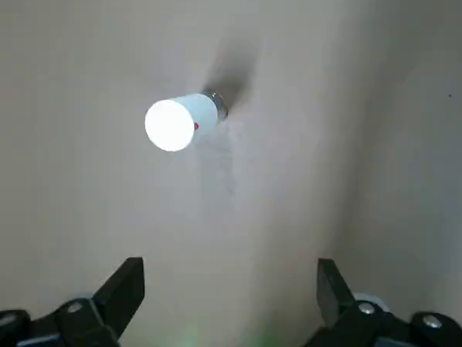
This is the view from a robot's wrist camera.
What lateral offset do the fingertips have to make up to be aligned with the oil pot at x=179, y=120, in inches? 2.9 left
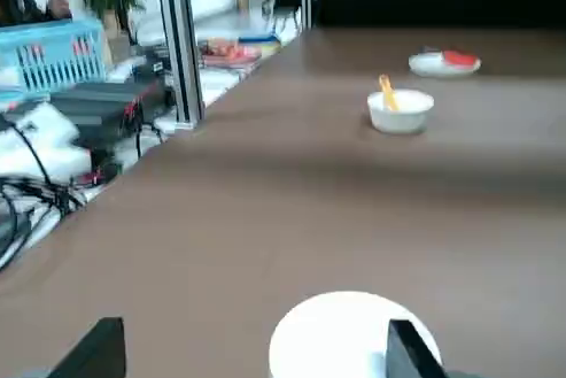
What lateral offset do the fingertips have to make up to be aligned with the oil pot at x=343, y=370, in inches? 1.1 right
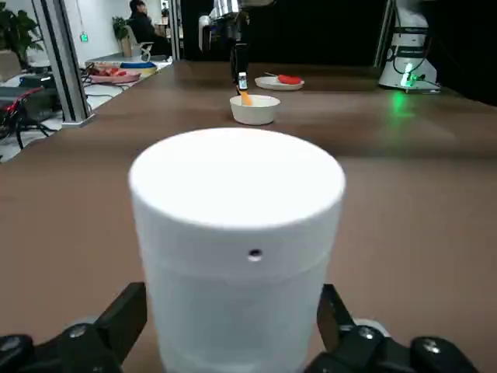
What lateral offset do the fingertips have to make up to be aligned with the white oil pot at x=238, y=249, in inches? 0.3 right
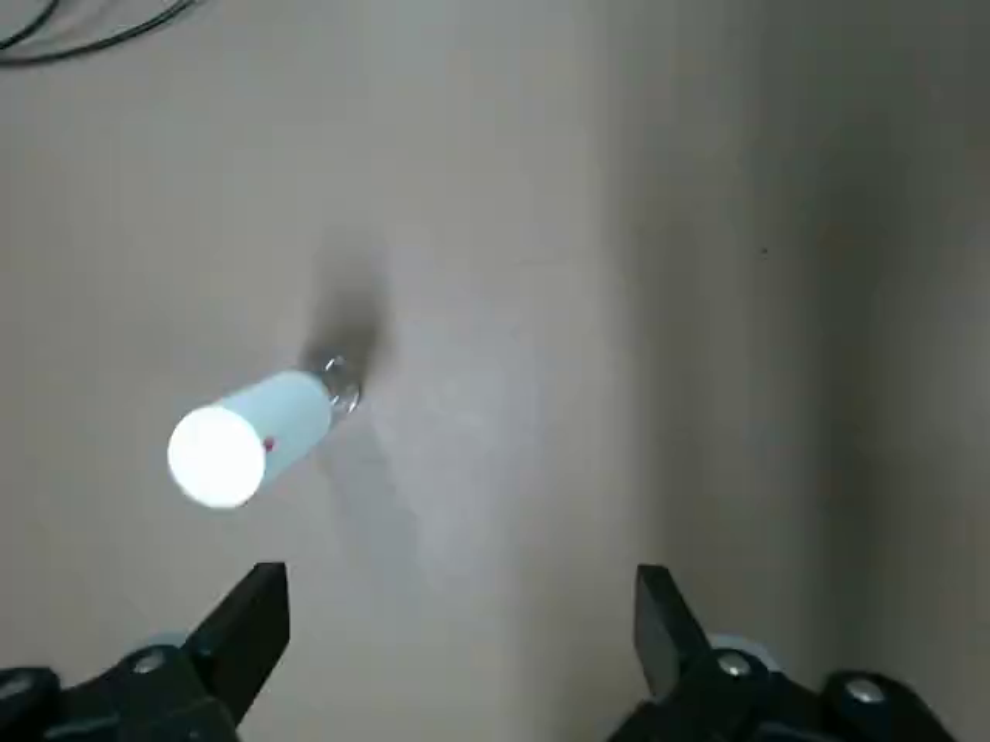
What lateral offset do the fingertips have to make up to be aligned with the oil bottle at x=243, y=441, in inches? 5.7 left
